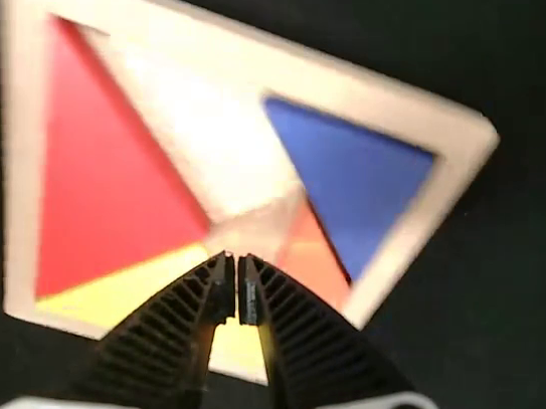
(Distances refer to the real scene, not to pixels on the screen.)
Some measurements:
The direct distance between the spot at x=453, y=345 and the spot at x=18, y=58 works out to 0.170m.
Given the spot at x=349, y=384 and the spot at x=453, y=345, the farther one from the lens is the spot at x=453, y=345.
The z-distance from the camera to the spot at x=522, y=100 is 0.119m.
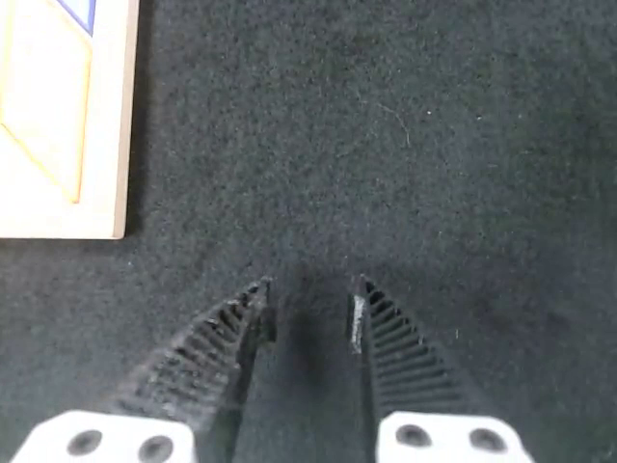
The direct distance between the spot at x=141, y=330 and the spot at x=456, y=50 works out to 0.141m.
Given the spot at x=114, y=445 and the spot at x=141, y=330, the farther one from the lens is the spot at x=141, y=330.
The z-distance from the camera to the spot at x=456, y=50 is 0.149m.
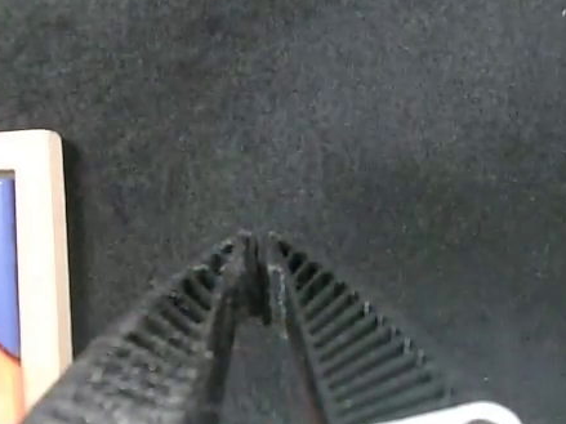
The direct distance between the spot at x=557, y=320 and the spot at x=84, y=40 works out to 0.158m.
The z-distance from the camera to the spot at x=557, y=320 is 0.160m.
